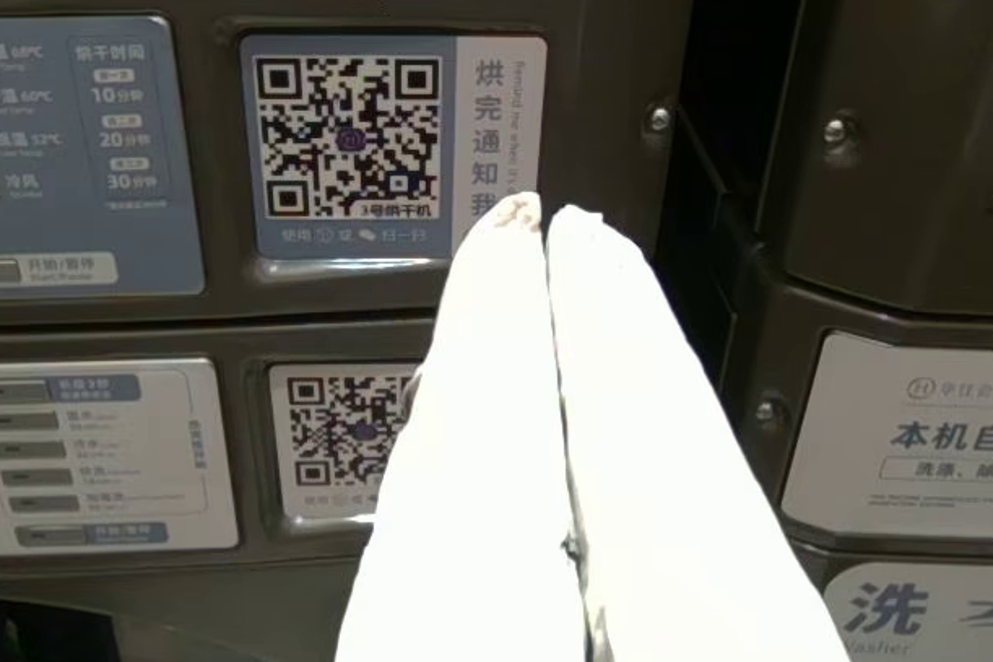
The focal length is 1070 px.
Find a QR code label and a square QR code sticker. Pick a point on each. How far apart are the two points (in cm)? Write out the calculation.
QR code label: pixel (348, 106), depth ~ 35.2 cm
Square QR code sticker: pixel (340, 410), depth ~ 43.0 cm
Difference across the image ~ 10.8 cm
Depth difference = 43.0 - 35.2 = 7.8 cm
Distance = sqrt(difference across the image**2 + depth difference**2) = sqrt(10.8**2 + 7.8**2) = 13.3 cm
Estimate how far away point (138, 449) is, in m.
0.428
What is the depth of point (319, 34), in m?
0.336
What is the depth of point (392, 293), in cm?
39.6
